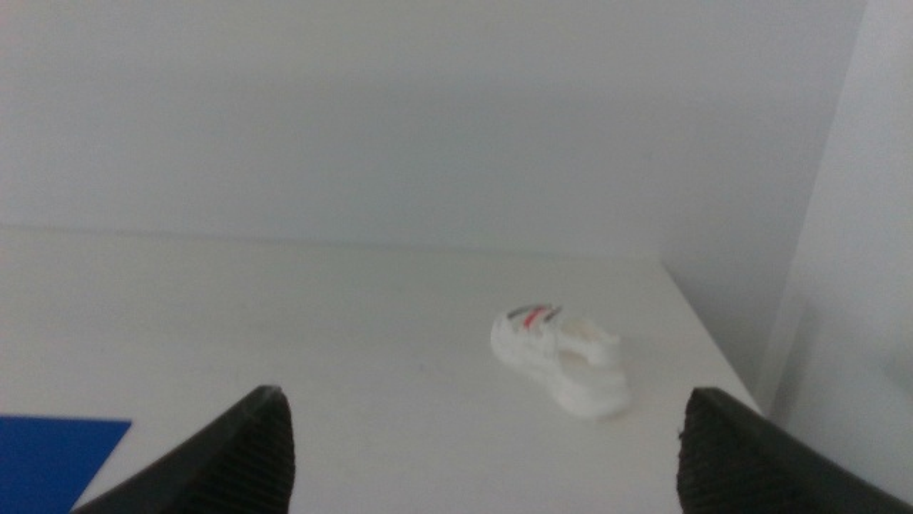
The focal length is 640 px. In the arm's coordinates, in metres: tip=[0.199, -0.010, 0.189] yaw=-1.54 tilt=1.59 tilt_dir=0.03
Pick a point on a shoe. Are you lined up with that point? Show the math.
Shoe: pixel (561, 359)
Going straight down, the gripper lands: below the picture
Offset right in the picture ≈ 0.071 m
Offset up in the picture ≈ 0.289 m
Picture right, in the arm's axes = (cos(yaw), sin(yaw)) = (cos(-1.54), sin(-1.54)) = (0.031, -1.000)
Picture up, in the arm's axes = (-sin(yaw), cos(yaw)) = (1.000, 0.031)
Move = offset right × picture right + offset up × picture up = 0.071 × (0.031, -1.000) + 0.289 × (1.000, 0.031) = (0.291, -0.062) m
Goal = tip + move = (0.199, -0.010) + (0.291, -0.062) = (0.490, -0.072) m
Length of the move = √(0.291² + (-0.062)²) = 0.298 m
Lined up (within 0.02 m)? 0.298 ≥ 0.02, so no
